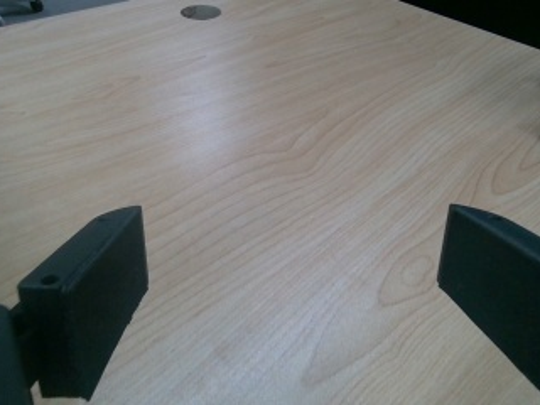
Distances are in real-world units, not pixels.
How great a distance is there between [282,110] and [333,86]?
64mm

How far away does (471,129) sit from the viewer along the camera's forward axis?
0.977ft

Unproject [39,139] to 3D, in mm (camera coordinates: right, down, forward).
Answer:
(-166, -46, 254)

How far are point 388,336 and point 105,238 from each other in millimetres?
144

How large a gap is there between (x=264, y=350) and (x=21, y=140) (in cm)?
22.5

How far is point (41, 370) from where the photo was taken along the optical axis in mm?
64

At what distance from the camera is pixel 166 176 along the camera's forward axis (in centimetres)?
23.7

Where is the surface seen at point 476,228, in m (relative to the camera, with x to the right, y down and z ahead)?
(0.048, 0.006, 0.086)

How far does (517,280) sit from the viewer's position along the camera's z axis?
0.076 meters

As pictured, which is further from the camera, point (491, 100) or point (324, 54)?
point (324, 54)

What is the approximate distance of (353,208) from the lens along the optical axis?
0.229 m

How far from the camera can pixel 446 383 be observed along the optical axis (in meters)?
0.162

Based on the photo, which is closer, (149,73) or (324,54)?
(149,73)

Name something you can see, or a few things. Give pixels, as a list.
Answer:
- grommet [201, 12]

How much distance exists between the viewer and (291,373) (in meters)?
0.159

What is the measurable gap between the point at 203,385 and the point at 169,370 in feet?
0.053

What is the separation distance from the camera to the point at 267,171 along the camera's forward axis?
24.8cm

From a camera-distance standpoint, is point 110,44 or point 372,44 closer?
point 110,44
